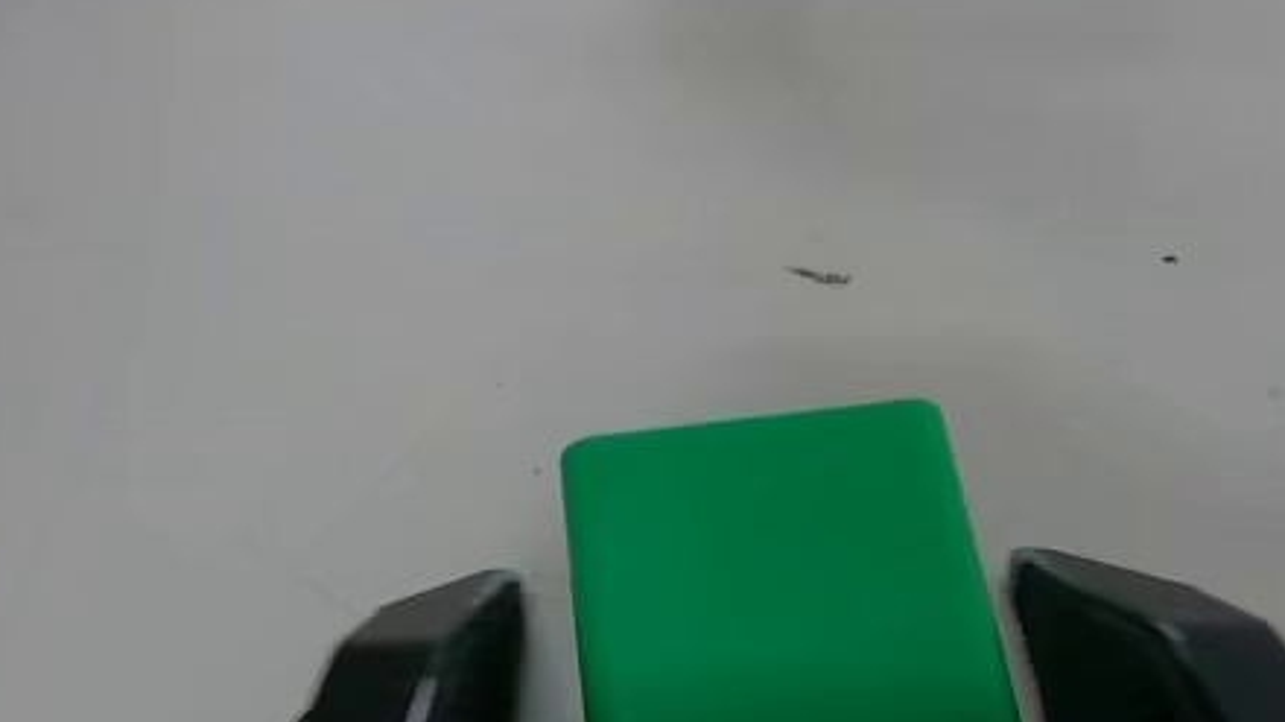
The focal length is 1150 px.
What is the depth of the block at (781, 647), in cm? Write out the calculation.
Actual span ≈ 3.0 cm
Edges: (581, 672), (996, 622)
Apparent span = √((996 − 581)² + (672 − 622)²) = 418 px
Distance from the camera = focal length × actual span / apparent span = 1150 × 3.0 / 418 = 8.3 cm
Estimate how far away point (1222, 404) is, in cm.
11.1
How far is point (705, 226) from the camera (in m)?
0.120
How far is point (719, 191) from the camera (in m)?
0.121
